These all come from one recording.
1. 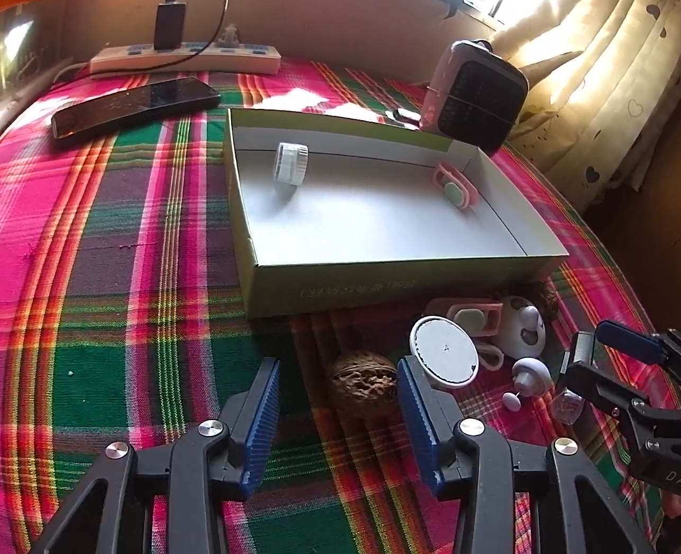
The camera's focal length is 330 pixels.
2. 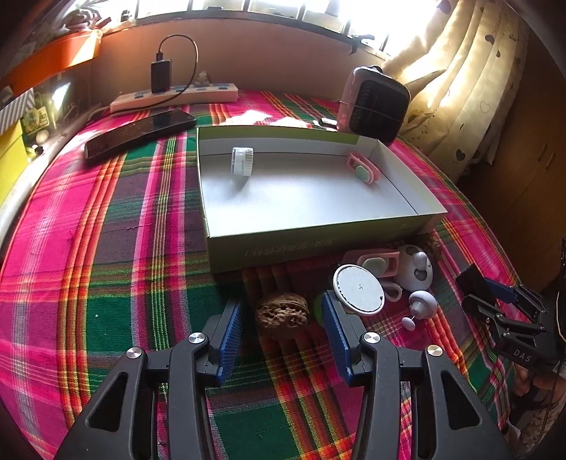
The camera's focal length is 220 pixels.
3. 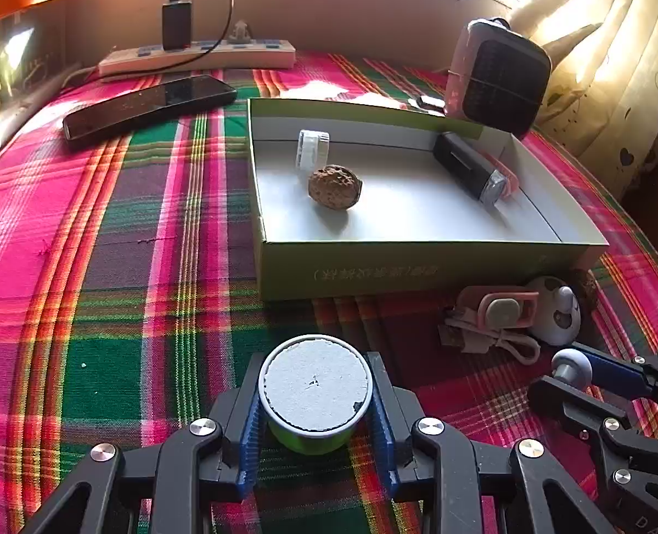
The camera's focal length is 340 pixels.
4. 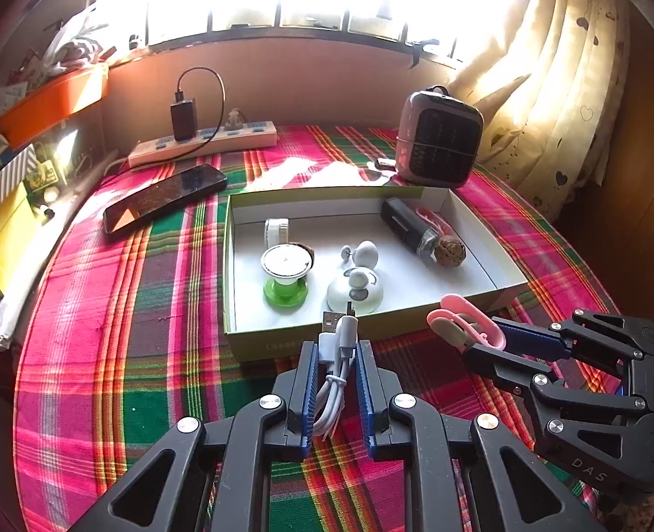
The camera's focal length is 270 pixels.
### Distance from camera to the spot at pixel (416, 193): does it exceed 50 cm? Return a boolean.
false

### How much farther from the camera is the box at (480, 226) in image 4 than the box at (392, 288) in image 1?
8.7 cm

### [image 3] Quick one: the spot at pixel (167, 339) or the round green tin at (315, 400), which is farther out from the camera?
the spot at pixel (167, 339)

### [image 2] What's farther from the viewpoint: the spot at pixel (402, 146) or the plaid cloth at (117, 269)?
the spot at pixel (402, 146)

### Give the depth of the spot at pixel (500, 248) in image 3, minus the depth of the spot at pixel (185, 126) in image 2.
-9.5 cm

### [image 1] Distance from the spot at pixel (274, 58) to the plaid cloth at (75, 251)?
34.9 cm

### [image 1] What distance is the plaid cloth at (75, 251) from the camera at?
13.1 cm

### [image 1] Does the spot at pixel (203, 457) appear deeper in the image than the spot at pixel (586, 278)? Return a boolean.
false

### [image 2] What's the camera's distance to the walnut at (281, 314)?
10.5 cm

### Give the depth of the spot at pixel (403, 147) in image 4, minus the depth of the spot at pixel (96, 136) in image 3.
12.1 cm

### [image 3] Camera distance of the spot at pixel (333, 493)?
10.0 cm

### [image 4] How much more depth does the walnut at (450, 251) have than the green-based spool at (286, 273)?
5.3 cm

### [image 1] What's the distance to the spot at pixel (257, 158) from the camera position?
22.0 cm

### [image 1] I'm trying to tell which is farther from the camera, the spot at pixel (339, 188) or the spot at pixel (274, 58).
the spot at pixel (274, 58)

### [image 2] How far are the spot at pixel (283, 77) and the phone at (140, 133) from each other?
42.6 cm

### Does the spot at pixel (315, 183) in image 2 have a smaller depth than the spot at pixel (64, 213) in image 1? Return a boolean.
false

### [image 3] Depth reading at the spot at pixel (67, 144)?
19.5 cm

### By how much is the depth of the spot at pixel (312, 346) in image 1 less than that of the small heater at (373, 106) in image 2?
13.3 cm

